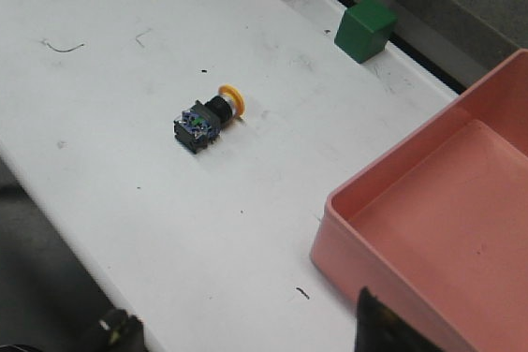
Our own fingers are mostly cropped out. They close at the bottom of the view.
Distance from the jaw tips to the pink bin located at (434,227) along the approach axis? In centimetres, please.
34.3
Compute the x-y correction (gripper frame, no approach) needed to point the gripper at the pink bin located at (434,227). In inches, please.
7.7 right, 4.2 down
